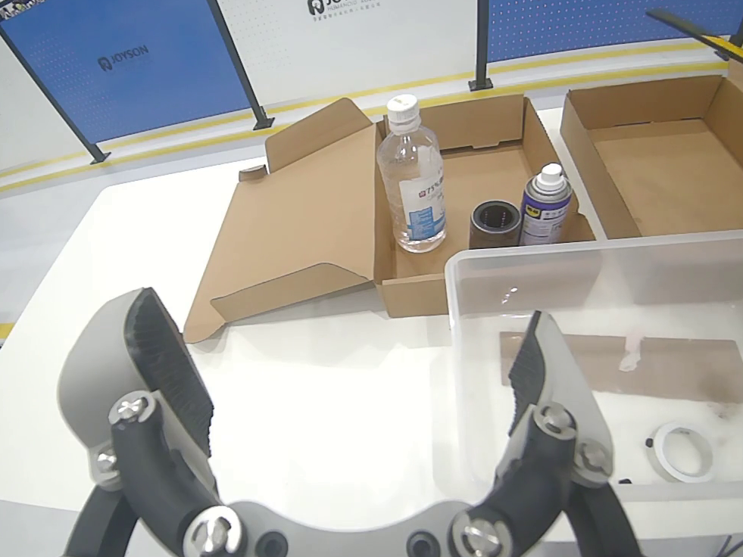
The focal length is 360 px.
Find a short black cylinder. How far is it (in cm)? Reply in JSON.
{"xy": [495, 224], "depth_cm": 39.3}
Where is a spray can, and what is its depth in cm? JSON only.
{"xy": [546, 205], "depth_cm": 34.6}
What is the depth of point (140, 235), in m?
0.631
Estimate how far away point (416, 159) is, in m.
0.358
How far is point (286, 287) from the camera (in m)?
0.385
